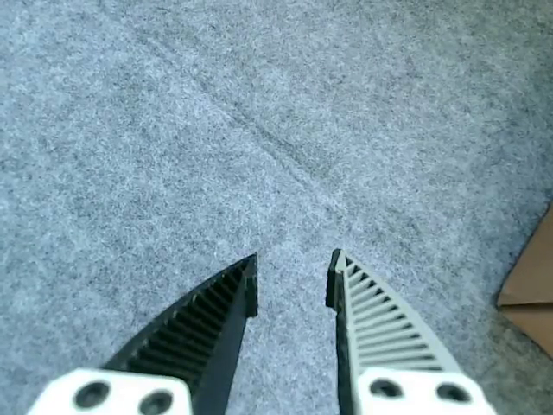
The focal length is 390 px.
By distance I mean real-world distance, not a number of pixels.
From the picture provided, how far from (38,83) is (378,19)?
166 mm

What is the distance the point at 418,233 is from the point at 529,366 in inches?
2.91

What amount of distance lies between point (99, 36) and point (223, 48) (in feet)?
0.180

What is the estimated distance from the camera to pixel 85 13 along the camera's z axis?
177mm

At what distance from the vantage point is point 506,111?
0.205 metres

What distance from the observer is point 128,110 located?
0.168m

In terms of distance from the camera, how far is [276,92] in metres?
0.183

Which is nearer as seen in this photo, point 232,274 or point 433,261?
point 232,274

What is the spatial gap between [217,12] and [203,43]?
0.019 metres

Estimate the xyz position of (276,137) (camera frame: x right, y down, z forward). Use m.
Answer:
(0.001, -0.031, 0.177)

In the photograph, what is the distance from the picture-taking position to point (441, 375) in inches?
3.07

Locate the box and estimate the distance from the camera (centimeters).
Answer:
(530, 285), 16.1 centimeters

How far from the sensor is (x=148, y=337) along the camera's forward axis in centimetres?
8.8

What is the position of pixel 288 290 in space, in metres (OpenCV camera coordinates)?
(0.005, 0.034, 0.158)

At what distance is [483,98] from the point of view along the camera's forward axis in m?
0.204

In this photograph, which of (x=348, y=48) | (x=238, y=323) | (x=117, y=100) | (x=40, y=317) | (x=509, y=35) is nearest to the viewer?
(x=238, y=323)

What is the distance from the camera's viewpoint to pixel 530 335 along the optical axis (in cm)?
16.7

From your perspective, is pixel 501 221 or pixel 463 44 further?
pixel 463 44
